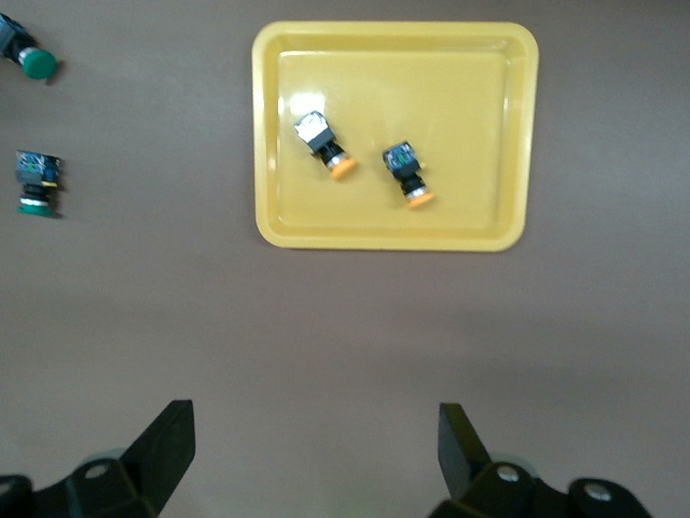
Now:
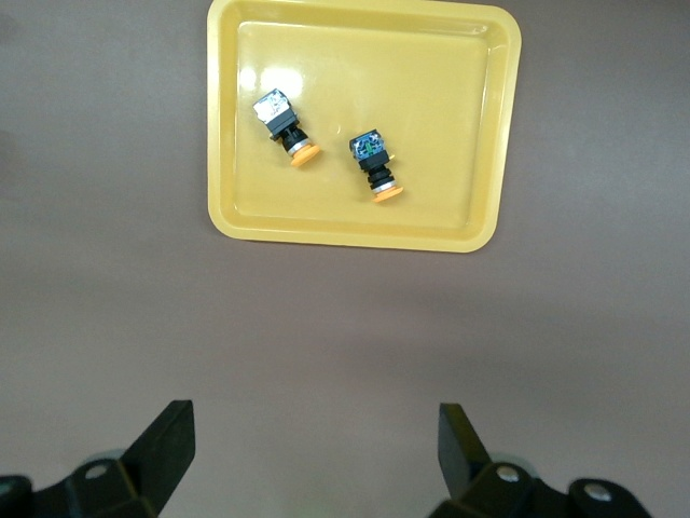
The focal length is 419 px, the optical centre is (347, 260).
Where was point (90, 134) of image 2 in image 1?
[149, 160]
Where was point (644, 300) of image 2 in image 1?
[675, 290]
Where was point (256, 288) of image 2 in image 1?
[300, 293]
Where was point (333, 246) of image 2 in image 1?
[371, 251]
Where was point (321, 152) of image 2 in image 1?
[357, 165]
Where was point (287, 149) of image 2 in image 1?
[326, 163]
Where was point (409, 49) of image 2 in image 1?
[433, 66]
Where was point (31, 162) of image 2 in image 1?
[99, 187]
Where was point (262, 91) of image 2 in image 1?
[301, 112]
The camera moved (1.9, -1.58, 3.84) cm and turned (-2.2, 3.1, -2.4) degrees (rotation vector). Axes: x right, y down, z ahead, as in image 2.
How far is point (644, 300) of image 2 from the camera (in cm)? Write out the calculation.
In image 1: (675, 290)
Lens distortion: small
Corrected for the turn = (675, 290) rotated by (2.2, -3.1, 2.4) degrees = (638, 286)
Shift in y = 286 - 300 = -14 px
Pixels from centre = 286 - 260 = 26 px
Depth = (focal length · move down - pixels from centre · move ahead) / shift = (419 · (-1.58) - 26 · 3.84) / (-14) = (-662.02 - 99.84) / (-14) = -761.86 / (-14) = 54.4 cm
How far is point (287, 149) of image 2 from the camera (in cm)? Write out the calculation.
In image 1: (326, 163)
Lens distortion: small
Corrected for the turn = (326, 163) rotated by (2.2, -3.1, 2.4) degrees = (307, 144)
Shift in x = 307 - 287 = 20 px
Pixels from centre = 307 - 347 = -40 px
Depth = (focal length · move right - pixels from centre · move ahead) / shift = (419 · 1.9 - (-40) · 3.84) / 20 = (796.1 - (-153.6)) / 20 = 949.7 / 20 = 47.5 cm
